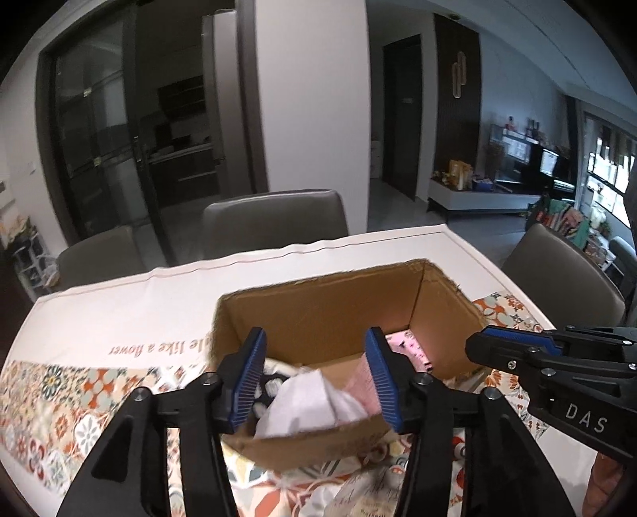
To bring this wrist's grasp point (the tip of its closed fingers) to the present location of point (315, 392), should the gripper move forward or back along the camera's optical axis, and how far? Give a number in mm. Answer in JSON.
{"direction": "forward", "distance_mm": 69}

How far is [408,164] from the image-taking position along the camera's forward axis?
2656 millimetres

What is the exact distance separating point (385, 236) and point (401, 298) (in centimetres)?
34.6

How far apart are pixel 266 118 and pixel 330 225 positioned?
2.774 ft

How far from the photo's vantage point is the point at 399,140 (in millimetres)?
2705

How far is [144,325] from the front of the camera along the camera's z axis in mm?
386

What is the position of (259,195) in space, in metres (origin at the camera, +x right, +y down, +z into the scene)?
(-0.141, -0.189, 0.586)

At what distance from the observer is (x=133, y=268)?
53.4cm

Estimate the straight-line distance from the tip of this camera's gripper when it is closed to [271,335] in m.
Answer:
0.150

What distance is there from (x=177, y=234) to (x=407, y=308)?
246.8 cm

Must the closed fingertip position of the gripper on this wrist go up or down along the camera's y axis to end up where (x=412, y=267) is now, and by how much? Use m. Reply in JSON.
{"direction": "up", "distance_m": 0.038}

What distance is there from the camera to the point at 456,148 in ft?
6.768

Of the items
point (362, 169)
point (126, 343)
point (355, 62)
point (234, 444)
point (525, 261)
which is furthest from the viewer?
point (362, 169)

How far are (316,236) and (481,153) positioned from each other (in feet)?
8.995

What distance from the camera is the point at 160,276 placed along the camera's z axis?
0.509 metres

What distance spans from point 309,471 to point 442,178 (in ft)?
8.365

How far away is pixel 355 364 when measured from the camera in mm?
317

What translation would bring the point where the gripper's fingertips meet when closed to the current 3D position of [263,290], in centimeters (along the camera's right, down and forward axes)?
(-5.1, -1.5, 10.5)

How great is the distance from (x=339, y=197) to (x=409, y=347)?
1.371 ft

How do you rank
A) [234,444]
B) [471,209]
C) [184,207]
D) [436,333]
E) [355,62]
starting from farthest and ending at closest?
1. [184,207]
2. [471,209]
3. [355,62]
4. [436,333]
5. [234,444]

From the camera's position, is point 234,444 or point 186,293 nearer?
point 234,444

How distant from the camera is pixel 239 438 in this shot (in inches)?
4.71

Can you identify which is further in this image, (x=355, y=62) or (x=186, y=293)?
(x=355, y=62)

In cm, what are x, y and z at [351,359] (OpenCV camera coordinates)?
(5.0, 12.3, 32.2)

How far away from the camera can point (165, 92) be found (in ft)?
6.912

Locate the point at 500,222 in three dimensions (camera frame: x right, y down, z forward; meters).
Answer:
(2.147, -0.555, 2.221)
